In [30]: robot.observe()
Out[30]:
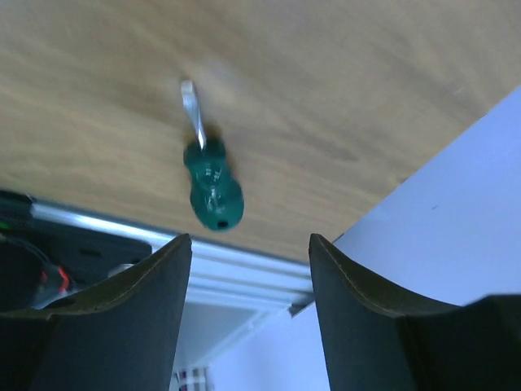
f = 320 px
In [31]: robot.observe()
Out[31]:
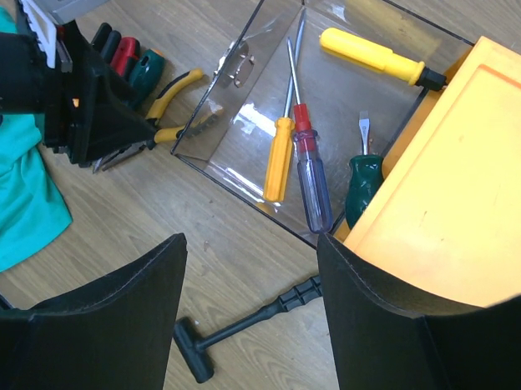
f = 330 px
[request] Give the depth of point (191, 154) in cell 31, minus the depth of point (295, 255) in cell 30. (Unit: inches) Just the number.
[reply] -2.4
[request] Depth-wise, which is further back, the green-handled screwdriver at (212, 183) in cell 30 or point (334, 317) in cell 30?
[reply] green-handled screwdriver at (212, 183) in cell 30
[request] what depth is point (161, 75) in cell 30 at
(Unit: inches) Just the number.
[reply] 6.4
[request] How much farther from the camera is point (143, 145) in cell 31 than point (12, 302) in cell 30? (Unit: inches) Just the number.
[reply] 7.5
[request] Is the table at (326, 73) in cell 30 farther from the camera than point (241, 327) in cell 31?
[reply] No.
